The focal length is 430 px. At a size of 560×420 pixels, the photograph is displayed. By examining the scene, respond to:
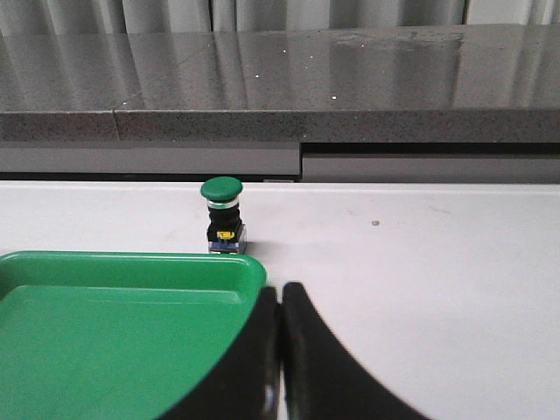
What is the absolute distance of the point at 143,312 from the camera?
35.9 centimetres

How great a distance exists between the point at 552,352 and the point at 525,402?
2.14 inches

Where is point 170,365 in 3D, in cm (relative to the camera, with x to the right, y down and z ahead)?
(-7.7, 11.9, 31.1)

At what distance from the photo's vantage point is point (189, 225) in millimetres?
477

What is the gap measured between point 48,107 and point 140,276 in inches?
11.39

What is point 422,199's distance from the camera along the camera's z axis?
505mm

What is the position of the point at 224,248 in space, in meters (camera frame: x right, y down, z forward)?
(-0.049, 0.045, 0.398)

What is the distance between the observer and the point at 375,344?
1.061 feet

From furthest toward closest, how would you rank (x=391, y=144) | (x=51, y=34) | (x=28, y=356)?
(x=51, y=34) > (x=391, y=144) > (x=28, y=356)

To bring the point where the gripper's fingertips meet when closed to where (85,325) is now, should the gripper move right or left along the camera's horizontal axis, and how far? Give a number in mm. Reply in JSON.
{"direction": "left", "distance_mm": 157}

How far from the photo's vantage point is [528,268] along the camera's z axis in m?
0.393

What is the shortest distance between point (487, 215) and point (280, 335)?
0.445 m

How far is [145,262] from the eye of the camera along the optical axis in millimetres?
380

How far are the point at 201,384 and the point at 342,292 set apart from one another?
12.38 inches

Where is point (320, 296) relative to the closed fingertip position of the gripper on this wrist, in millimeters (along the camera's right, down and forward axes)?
(34, 51, 254)

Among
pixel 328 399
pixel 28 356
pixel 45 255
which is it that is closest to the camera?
pixel 328 399

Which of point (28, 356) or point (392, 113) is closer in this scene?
point (28, 356)

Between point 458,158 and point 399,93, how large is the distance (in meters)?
0.108

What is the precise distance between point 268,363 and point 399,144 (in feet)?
1.611

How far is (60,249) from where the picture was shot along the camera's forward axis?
445mm

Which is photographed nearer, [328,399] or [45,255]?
[328,399]

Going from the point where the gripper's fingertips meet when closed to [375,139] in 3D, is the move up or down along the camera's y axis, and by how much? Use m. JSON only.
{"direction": "up", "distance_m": 0.103}

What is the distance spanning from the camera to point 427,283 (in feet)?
1.244

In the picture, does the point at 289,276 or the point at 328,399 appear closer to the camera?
the point at 328,399

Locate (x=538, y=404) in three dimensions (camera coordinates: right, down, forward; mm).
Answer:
(167, 131, 276)

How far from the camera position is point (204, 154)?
55.6 cm

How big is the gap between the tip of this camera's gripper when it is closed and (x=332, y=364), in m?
0.042
